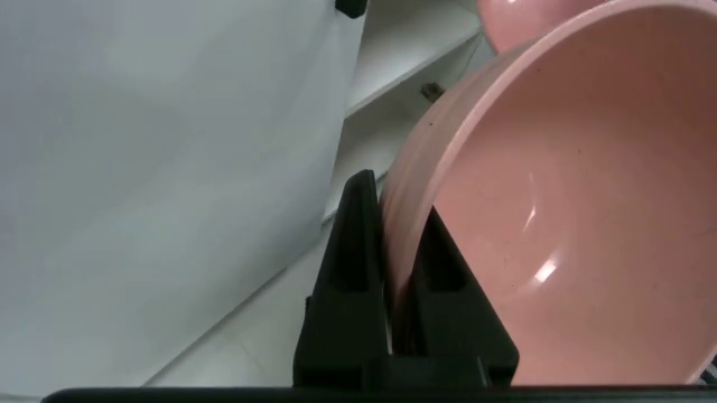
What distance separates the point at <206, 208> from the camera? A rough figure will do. ~31cm
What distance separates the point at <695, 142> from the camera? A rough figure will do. ~14cm
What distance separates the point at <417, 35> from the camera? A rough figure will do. ~55cm
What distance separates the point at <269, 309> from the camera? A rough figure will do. ~69cm
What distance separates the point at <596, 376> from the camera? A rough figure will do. ~15cm
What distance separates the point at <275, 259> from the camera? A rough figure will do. ~53cm
